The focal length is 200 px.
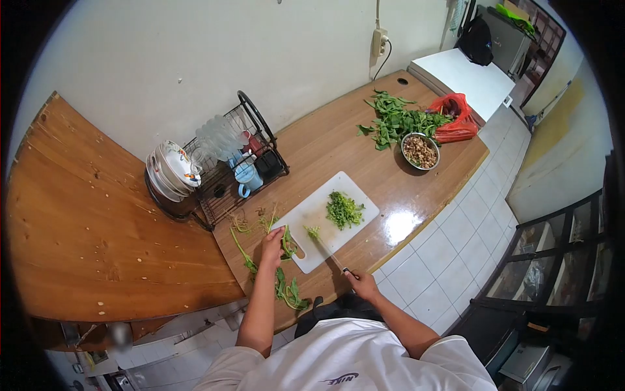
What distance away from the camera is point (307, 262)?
71.1cm

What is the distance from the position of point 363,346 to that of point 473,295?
154.0cm

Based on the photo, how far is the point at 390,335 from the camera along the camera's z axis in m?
0.38

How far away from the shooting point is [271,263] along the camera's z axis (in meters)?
0.56

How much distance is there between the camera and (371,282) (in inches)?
22.05

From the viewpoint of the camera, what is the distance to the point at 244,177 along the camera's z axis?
0.69m

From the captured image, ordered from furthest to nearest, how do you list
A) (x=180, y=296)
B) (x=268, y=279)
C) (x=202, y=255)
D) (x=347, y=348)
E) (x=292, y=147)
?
1. (x=292, y=147)
2. (x=202, y=255)
3. (x=268, y=279)
4. (x=180, y=296)
5. (x=347, y=348)

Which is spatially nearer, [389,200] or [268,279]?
[268,279]

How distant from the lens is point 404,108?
855 millimetres

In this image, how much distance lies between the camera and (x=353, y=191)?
769 mm

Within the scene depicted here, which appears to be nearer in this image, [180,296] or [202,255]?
[180,296]

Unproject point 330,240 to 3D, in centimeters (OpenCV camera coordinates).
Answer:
(6.8, 14.8, 72.3)

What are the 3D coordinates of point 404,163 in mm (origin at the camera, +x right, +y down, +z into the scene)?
(393, -155, 774)

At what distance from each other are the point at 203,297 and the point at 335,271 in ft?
1.49

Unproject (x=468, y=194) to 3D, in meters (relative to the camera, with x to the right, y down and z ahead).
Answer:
(1.390, -0.057, 1.374)

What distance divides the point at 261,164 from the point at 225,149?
0.15m

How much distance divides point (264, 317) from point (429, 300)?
1331 millimetres

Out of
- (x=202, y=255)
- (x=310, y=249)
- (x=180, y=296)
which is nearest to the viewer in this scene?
(x=180, y=296)

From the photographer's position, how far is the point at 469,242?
125.5 cm

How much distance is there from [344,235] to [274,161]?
1.237ft

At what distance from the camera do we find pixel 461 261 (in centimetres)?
123.7

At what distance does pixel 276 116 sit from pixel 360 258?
0.69m
